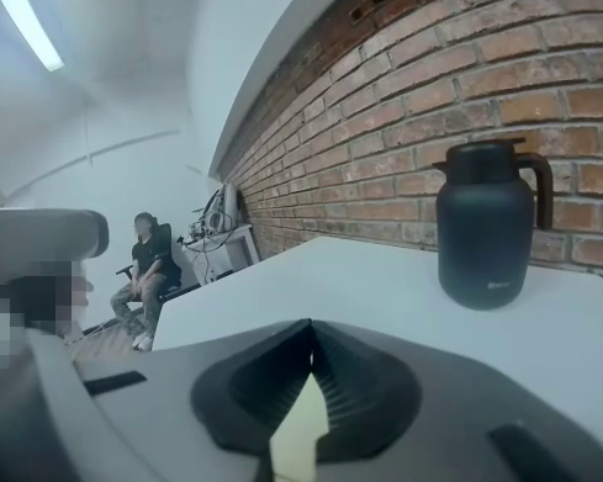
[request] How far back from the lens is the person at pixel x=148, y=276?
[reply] 1532 millimetres
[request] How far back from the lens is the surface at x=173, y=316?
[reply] 411 millimetres
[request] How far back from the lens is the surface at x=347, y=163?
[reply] 513 millimetres
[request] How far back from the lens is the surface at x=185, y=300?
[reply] 487 millimetres
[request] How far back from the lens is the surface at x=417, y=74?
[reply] 254 millimetres
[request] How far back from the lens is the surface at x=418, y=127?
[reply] 307 millimetres
